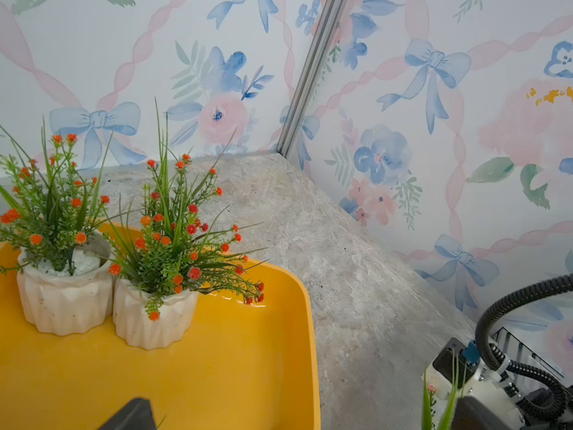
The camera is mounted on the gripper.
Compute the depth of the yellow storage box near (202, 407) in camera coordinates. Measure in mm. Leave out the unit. 342
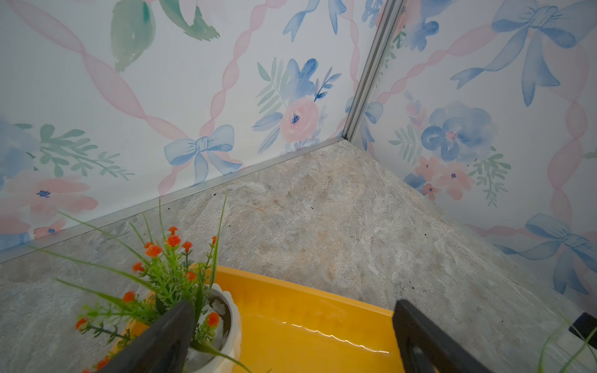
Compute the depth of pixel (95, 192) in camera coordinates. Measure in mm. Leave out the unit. 349
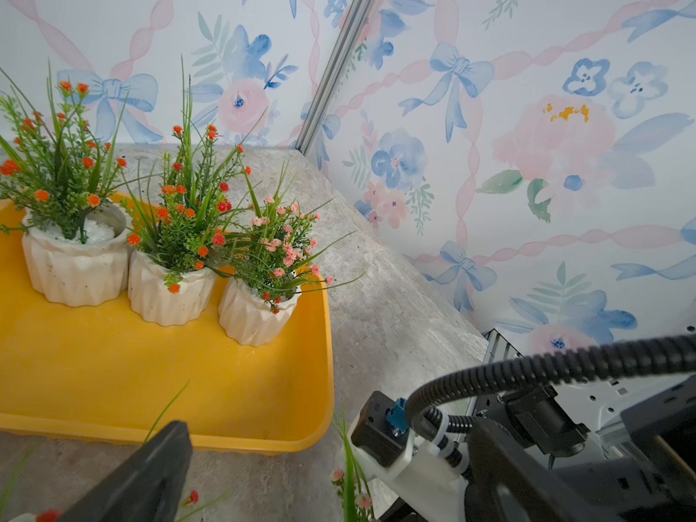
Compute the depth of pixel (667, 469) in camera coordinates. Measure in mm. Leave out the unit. 144
